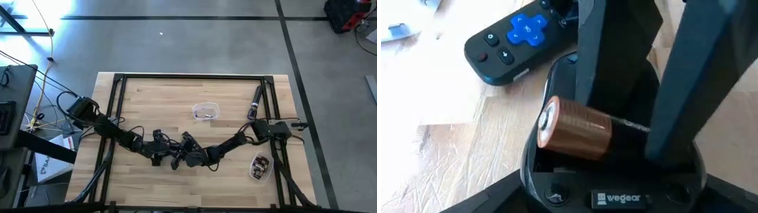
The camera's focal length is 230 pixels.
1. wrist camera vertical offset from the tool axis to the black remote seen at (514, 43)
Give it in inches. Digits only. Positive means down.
-2.3
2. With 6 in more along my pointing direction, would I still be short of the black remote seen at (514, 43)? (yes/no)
no
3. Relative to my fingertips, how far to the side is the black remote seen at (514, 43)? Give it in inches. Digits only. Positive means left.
2.2
